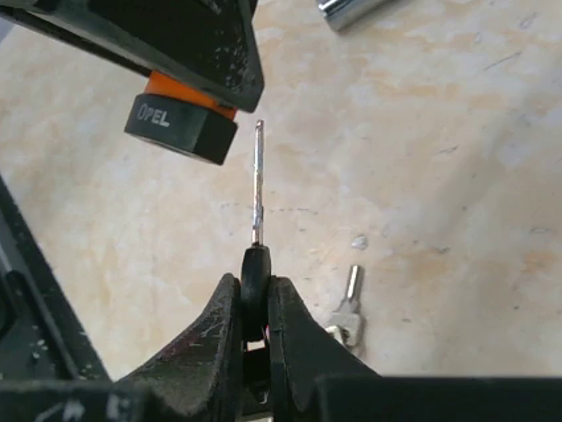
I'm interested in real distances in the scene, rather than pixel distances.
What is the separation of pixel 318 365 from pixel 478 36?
0.255 m

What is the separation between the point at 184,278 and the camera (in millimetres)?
321

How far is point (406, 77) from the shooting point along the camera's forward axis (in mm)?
296

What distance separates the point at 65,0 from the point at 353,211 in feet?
0.651

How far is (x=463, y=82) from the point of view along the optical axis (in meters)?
0.277

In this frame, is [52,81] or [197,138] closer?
[197,138]

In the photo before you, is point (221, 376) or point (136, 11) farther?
point (136, 11)

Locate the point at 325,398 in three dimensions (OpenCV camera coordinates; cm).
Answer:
(0.3, 1.3, 3.5)

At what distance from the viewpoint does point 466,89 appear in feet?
0.903

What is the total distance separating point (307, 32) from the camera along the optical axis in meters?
0.349

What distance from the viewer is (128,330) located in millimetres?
328

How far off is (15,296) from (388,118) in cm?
30.8

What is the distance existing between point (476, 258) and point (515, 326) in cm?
3.4

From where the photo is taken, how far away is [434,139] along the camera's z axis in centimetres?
27.4

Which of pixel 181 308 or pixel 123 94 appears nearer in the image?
pixel 181 308

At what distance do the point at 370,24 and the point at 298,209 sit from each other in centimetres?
12.7

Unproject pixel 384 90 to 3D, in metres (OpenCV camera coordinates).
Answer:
(0.060, -0.070, 0.301)

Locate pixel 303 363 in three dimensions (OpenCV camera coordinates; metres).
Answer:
(0.004, 0.025, 0.084)

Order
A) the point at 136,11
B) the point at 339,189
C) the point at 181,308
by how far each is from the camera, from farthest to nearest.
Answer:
the point at 181,308 → the point at 339,189 → the point at 136,11

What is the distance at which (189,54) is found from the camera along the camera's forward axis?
149 millimetres

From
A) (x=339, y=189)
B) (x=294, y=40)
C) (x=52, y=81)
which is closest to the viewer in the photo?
(x=339, y=189)

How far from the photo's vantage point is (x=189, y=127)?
17.0cm

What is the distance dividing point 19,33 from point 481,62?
0.506 m
